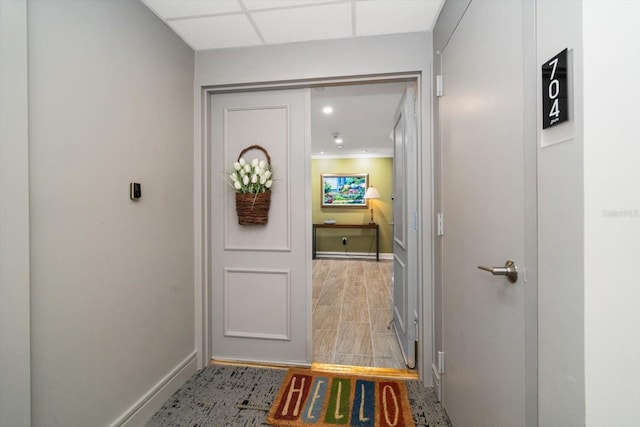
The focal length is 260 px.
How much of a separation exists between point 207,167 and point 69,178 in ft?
3.16

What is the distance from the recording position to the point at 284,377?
1909 millimetres

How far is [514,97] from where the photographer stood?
0.89 m

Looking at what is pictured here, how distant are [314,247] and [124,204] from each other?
17.4 ft

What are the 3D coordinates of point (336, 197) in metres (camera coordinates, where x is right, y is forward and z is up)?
(0.41, 6.53, 0.40)

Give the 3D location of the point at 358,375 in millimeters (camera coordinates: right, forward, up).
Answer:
(283, 1921, -1190)

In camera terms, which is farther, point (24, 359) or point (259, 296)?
point (259, 296)

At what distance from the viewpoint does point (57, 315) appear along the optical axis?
1105 mm

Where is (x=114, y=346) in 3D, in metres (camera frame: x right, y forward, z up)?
(-1.07, 1.36, -0.69)

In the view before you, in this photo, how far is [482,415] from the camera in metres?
1.12

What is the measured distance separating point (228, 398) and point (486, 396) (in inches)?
58.9

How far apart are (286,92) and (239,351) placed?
82.4 inches

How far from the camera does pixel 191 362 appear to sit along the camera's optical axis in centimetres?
195

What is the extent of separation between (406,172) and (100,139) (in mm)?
1928

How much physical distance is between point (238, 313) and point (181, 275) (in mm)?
548

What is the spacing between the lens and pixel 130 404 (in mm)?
1445

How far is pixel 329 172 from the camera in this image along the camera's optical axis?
6.61 meters

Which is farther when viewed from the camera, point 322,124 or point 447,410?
point 322,124

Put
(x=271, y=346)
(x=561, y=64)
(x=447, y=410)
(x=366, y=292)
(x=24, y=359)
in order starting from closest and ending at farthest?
(x=561, y=64)
(x=24, y=359)
(x=447, y=410)
(x=271, y=346)
(x=366, y=292)

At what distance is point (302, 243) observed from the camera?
2.07 m

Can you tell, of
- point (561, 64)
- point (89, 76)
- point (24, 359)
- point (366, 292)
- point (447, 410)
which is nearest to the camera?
point (561, 64)

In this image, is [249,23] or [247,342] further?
[247,342]

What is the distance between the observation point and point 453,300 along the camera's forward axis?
1.45m
